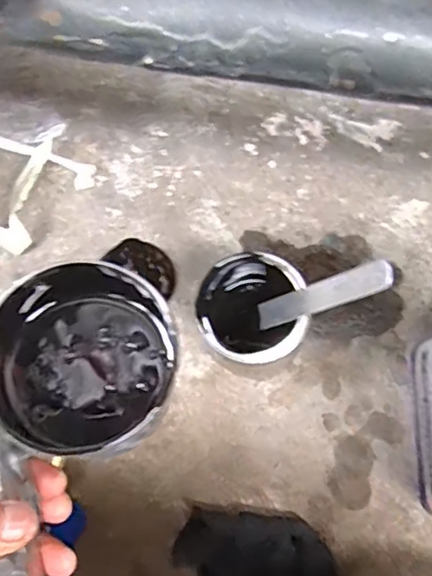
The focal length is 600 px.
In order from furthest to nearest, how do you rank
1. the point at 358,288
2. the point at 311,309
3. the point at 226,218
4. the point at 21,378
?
the point at 226,218
the point at 311,309
the point at 358,288
the point at 21,378

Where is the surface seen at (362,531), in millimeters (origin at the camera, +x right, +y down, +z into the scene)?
(140, 230, 587)

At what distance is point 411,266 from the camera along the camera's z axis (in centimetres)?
65.4

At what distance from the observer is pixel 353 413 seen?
0.61 metres

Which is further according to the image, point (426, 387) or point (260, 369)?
point (260, 369)

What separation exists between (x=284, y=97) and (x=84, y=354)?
1.682ft

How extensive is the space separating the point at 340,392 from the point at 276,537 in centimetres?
14.8

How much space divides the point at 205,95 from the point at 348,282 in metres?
0.34

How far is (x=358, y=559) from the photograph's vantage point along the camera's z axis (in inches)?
22.97

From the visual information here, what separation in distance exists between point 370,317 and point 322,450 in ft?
0.47

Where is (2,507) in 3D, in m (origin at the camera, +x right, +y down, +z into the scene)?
(-0.094, 0.096, 0.283)

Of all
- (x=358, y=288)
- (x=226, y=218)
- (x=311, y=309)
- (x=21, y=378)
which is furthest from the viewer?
(x=226, y=218)

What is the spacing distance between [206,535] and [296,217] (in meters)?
0.33

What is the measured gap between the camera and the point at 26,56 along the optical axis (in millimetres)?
717

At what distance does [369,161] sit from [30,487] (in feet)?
1.68

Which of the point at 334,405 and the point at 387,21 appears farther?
the point at 334,405

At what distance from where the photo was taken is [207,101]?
70.6cm

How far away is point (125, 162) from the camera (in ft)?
2.27

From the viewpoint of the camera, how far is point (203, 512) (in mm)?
594

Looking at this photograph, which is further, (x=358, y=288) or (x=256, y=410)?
(x=256, y=410)

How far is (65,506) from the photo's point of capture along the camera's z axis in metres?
0.35

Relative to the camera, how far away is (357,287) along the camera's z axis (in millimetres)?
469

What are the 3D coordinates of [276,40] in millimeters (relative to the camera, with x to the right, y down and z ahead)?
(24, -99, 232)
